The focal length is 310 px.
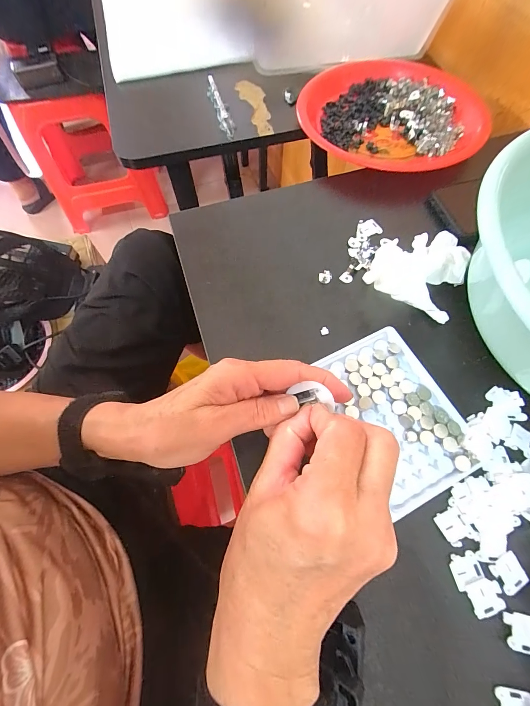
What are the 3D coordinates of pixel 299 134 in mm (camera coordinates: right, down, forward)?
(46, -296, 410)

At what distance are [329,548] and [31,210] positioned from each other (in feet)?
5.26

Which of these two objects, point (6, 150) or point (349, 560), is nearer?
point (349, 560)

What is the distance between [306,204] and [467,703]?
0.43 m

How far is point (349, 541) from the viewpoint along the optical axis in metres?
0.12

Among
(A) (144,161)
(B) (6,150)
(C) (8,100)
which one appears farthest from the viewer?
(B) (6,150)

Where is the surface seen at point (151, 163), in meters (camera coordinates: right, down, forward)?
(-0.147, -0.247, 0.391)

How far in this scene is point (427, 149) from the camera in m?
0.38

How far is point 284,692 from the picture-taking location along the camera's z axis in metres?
0.13

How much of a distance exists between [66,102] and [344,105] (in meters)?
0.86

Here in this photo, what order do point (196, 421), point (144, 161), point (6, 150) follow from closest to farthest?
point (196, 421) < point (144, 161) < point (6, 150)

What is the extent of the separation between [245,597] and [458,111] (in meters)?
0.56

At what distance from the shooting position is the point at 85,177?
1.30 metres

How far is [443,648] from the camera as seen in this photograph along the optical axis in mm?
205

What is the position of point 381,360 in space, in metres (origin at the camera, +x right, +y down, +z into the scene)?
(0.102, 0.006, 0.269)

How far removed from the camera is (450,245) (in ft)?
0.97

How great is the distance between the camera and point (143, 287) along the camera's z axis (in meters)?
0.32

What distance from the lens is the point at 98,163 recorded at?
1280 millimetres

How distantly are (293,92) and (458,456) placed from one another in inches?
20.20

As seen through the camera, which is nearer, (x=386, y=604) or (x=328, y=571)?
(x=328, y=571)

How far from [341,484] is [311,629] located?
2.61 inches

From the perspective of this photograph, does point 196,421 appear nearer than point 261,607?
No

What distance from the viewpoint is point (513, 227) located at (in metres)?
0.30
